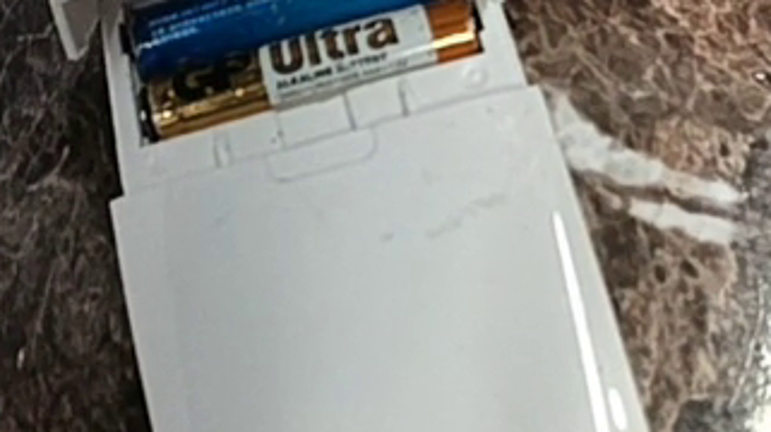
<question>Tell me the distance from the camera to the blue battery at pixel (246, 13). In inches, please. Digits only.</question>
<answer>3.9</answer>
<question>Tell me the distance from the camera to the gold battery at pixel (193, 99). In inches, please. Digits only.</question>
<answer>3.9</answer>
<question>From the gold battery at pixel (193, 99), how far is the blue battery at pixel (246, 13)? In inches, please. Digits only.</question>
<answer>0.5</answer>
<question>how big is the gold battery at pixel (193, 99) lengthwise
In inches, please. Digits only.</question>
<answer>1.7</answer>
